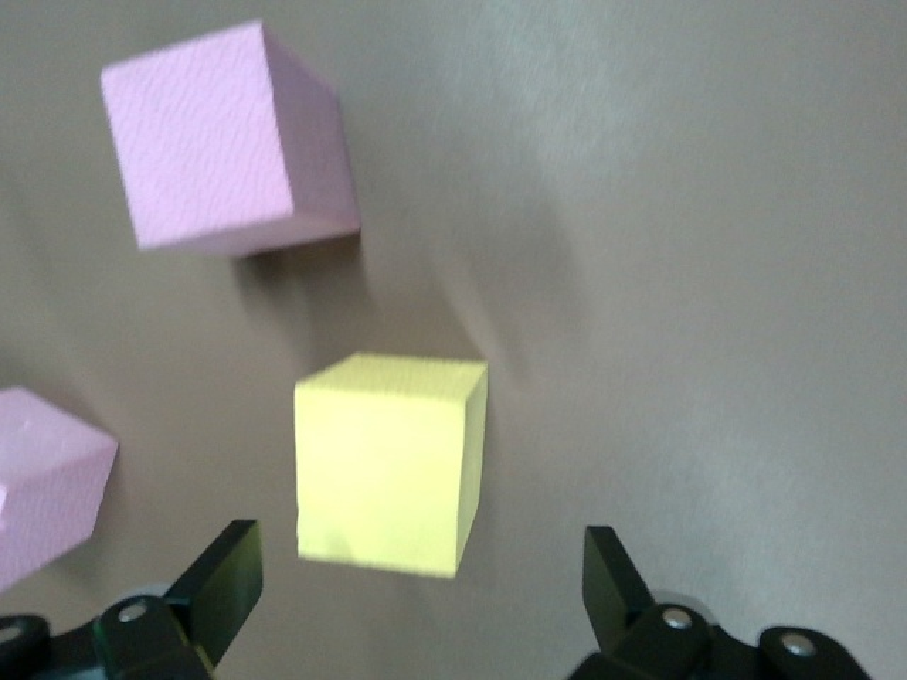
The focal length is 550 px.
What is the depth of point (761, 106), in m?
0.203
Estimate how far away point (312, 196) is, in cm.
19.2
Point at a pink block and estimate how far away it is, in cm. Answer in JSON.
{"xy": [228, 131], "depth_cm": 17.5}
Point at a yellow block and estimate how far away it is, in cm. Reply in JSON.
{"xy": [389, 425], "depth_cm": 18.5}
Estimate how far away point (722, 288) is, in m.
0.215
